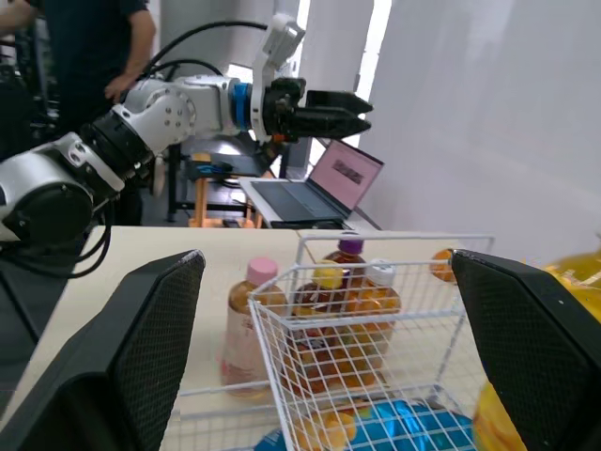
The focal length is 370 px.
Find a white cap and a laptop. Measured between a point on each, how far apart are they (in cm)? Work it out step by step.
White cap: pixel (380, 272), depth ≈ 38.2 cm
Laptop: pixel (345, 171), depth ≈ 125.0 cm
Gap in the image plane ≈ 25.1 cm
Depth gap = 125.0 - 38.2 = 86.8 cm
Straight-line distance = √(gap in the image plane² + depth gap²) = √(25.1² + 86.8²) = 90.4 cm
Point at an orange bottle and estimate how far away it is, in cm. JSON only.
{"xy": [242, 365], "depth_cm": 37.2}
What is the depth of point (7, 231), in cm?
29.0
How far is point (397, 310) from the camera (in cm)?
39.6
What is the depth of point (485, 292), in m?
0.086
